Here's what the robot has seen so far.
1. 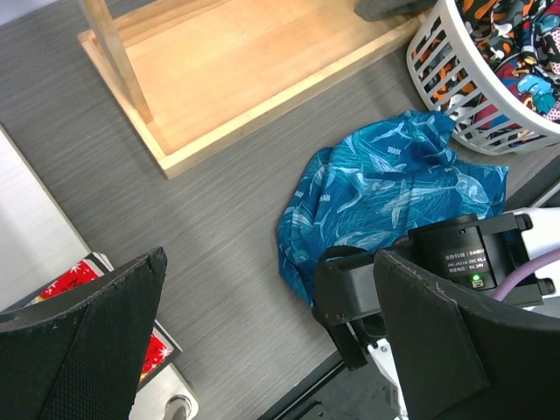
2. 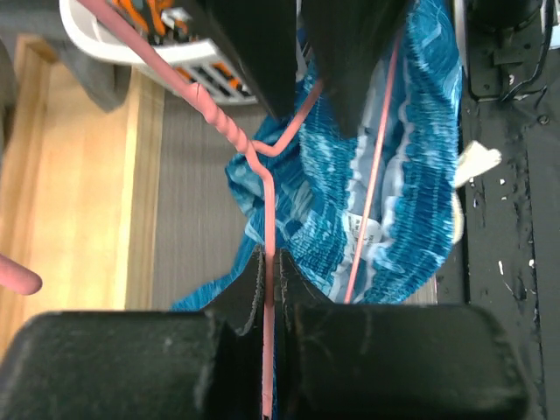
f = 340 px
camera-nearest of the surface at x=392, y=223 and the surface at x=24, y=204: surface at x=392, y=223
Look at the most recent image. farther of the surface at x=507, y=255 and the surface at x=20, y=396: surface at x=507, y=255
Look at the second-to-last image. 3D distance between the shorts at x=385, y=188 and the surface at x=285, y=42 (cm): 31.4
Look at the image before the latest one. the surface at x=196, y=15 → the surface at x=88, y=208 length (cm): 36.3
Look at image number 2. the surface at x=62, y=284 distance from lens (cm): 49.4
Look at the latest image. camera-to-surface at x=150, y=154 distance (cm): 45.7
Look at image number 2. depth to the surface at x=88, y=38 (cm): 32.4
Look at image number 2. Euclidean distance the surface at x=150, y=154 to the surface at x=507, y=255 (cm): 43.6
